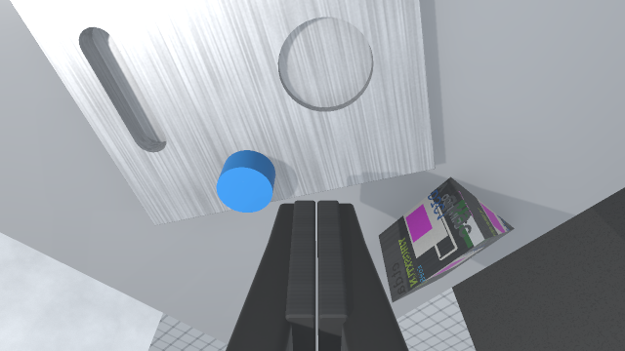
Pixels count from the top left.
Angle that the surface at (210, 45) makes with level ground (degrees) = 0
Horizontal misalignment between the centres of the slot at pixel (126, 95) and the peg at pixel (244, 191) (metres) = 0.05
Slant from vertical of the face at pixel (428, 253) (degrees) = 0
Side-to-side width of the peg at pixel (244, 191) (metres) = 0.02
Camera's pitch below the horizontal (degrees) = 56
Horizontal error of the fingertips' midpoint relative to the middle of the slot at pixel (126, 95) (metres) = 0.08
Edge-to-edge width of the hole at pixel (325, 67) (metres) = 0.03
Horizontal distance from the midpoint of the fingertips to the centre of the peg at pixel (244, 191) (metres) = 0.03
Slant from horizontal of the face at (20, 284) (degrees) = 90
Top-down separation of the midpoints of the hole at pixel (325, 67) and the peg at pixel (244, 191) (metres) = 0.05
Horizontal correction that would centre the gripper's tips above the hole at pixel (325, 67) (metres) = 0.04
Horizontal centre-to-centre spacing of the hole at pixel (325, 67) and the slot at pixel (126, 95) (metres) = 0.07
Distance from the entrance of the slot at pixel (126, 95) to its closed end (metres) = 0.01
